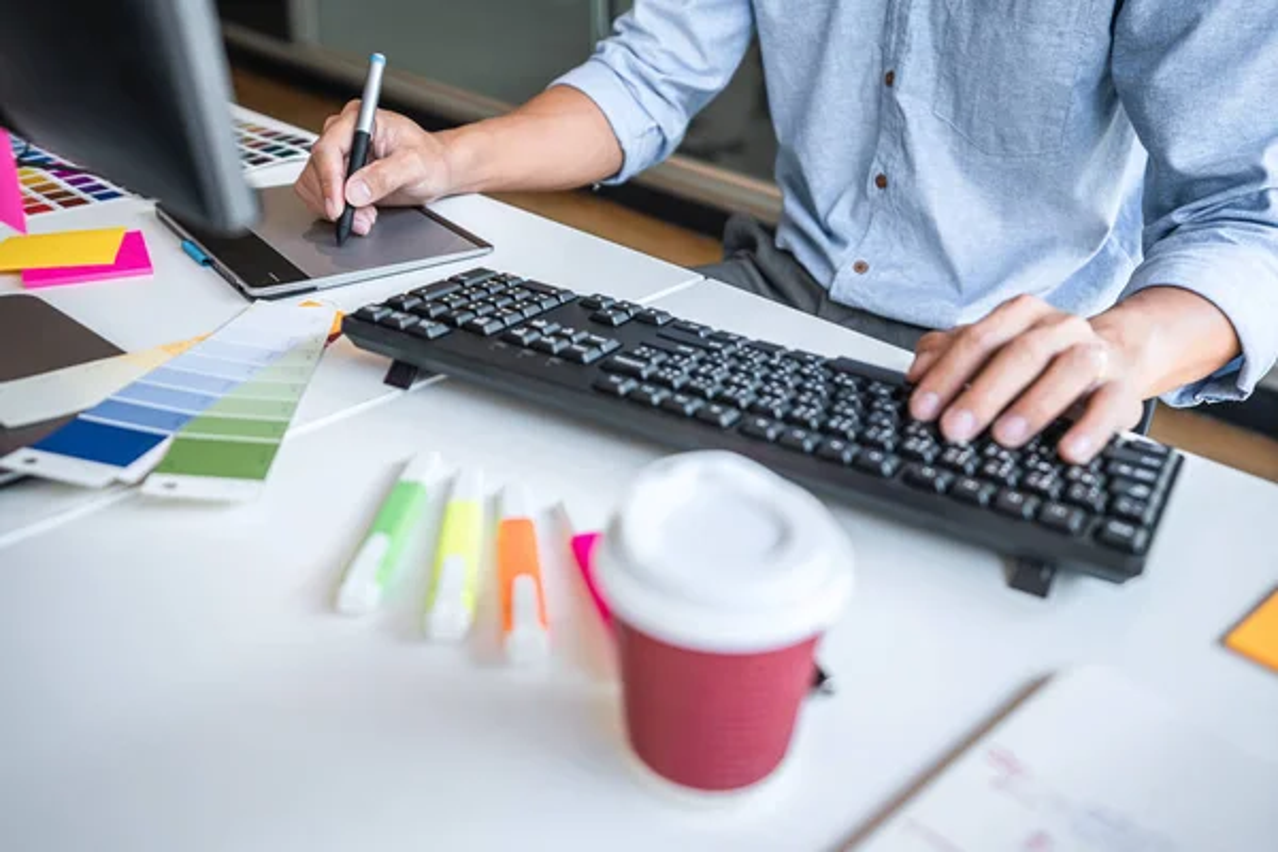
Depth of the stylus pen seen at (363, 137) from the viewer? -> The stylus pen seen at (363, 137) lies at roughly 114 centimetres from the camera.
Which of the graphics tablet or the red paper cup seen at (721, 614) is the shorter distance from the camera? -> Comparing how far the graphics tablet and the red paper cup seen at (721, 614) are from the camera, the nearer is the red paper cup.
Under 49 centimetres from the camera, the orange highlighter marker seen at (520, 582)? Answer yes or no. -> no
What distance is the color palette card seen at (241, 429) from the camera at? -> The distance from the camera to the color palette card seen at (241, 429) is 86 centimetres.
I want to know how far the black keyboard is from the camera. -> In camera coordinates, the black keyboard has a depth of 84 centimetres.
From the camera's point of view, is the spot at pixel (82, 729) more than 100 centimetres away? Answer yes or no. -> no
the depth at the spot at pixel (179, 461)? -> The spot at pixel (179, 461) sits 82 centimetres from the camera.
